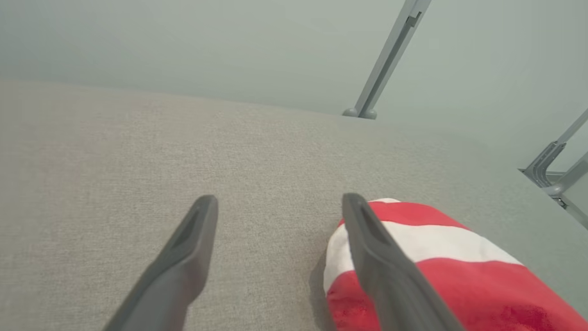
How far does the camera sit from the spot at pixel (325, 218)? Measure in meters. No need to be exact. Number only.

0.29

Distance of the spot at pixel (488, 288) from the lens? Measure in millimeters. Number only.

164

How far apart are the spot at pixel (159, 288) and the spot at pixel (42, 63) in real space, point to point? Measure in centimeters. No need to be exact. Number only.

71

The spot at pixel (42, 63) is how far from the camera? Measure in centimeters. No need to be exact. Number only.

57

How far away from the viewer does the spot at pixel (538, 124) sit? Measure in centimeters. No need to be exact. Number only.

114

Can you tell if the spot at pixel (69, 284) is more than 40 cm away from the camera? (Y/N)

N.

